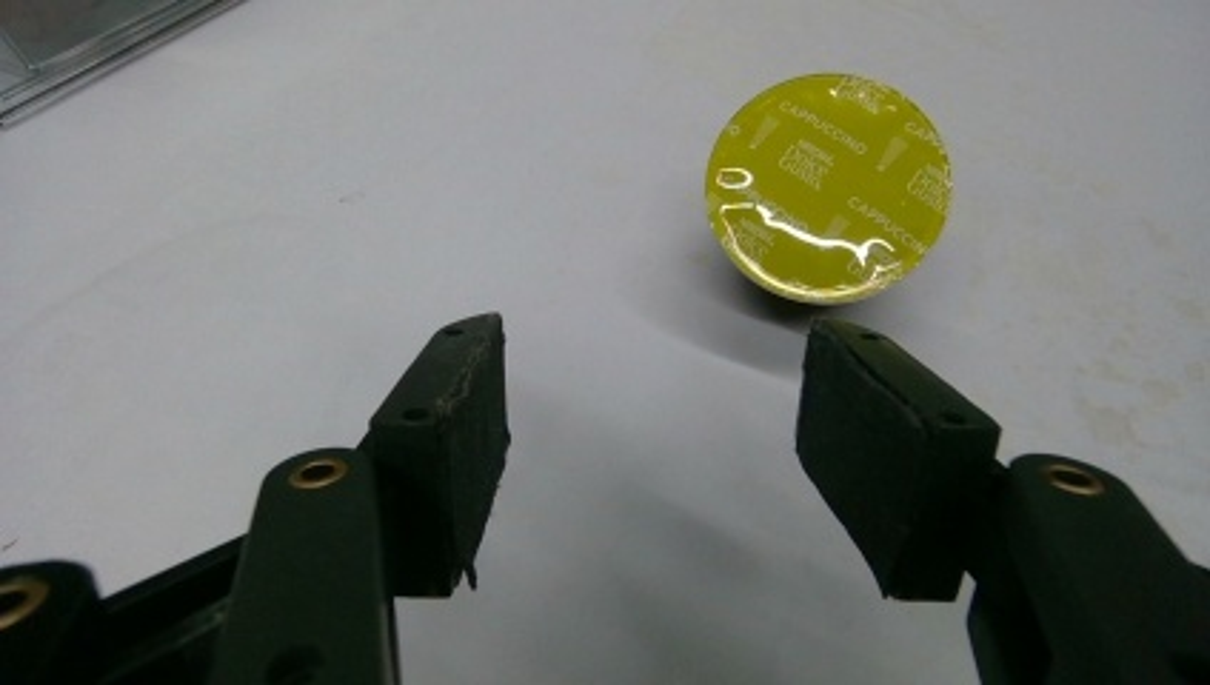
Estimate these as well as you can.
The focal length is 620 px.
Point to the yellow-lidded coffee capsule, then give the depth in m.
(831, 186), 0.137 meters

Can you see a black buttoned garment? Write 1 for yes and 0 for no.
0

